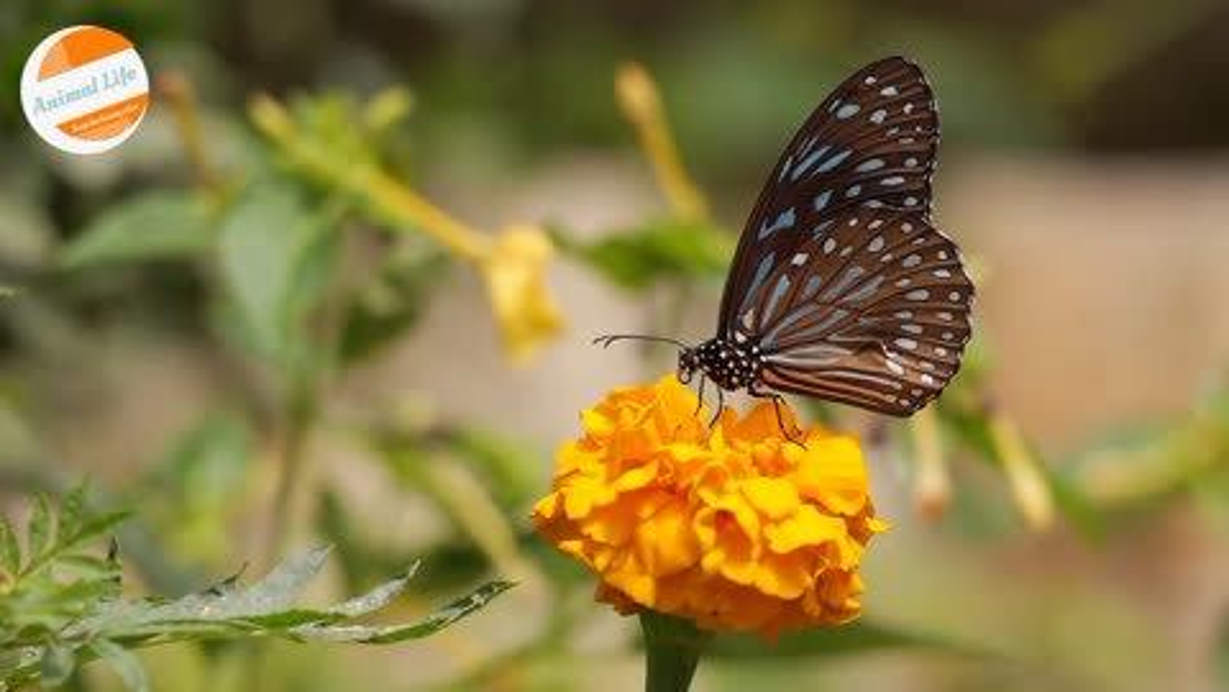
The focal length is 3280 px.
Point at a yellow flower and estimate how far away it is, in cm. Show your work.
Position in the image: (713, 513)
Opposite edges: (556, 475), (864, 549)
Size in pixels = √((864 - 556)² + (549 - 475)²) = 317 px
Physical size ≈ 4.8 cm
Depth = focal length · physical size / size in pixels = 3280 · 4.8 / 317 = 49.7 cm
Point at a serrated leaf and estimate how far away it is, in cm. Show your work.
Position in the image: (410, 629)
Opposite edges: (295, 634), (513, 585)
Size in pixels = √((513 - 295)² + (634 - 585)²) = 223 px
Physical size ≈ 3.3 cm
Depth = focal length · physical size / size in pixels = 3280 · 3.3 / 223 = 48.5 cm
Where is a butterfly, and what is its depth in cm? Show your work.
Position in the image: (846, 262)
Opposite edges: (779, 413), (905, 60)
Size in pixels = √((905 - 779)² + (413 - 60)²) = 375 px
Physical size ≈ 6.8 cm
Depth = focal length · physical size / size in pixels = 3280 · 6.8 / 375 = 59.5 cm
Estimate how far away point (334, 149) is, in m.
0.708
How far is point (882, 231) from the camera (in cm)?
59.1
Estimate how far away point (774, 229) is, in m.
0.587
